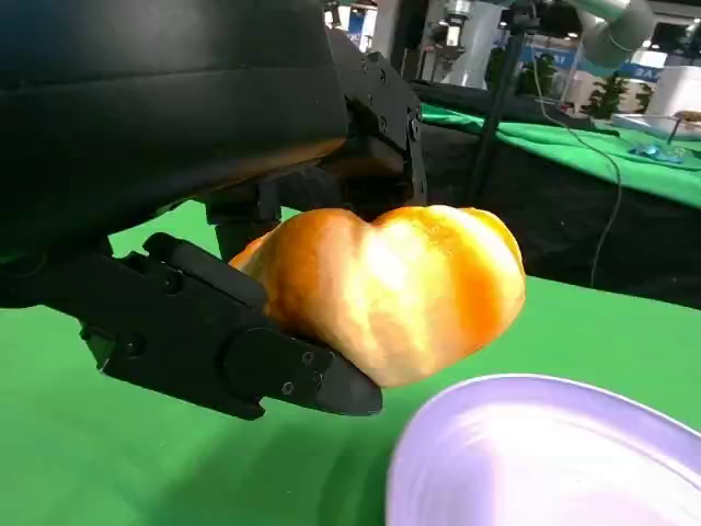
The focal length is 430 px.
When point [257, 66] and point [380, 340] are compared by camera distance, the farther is point [380, 340].
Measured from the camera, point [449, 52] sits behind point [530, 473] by one thousand one hundred sixty-six millimetres.
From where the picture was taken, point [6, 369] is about two hundred thirty millimetres away.
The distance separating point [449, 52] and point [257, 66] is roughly one thousand four hundred ninety-eight millimetres.
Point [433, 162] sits seven hundred fifty millimetres from the camera.
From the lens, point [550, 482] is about two hundred twelve millimetres away.
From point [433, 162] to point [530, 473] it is six hundred seven millimetres.
